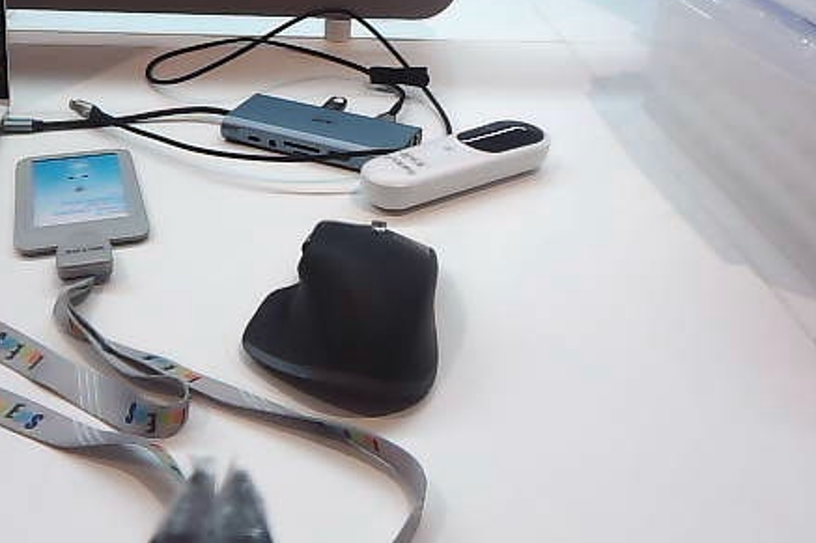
Q1. Left or right: where is the mouse relative to the jaws?
A1. Right, I think.

Q2. Tell me the sideways offset of the grey-blue hub relative to the end effector.
A2. Close to 0.7 in to the right.

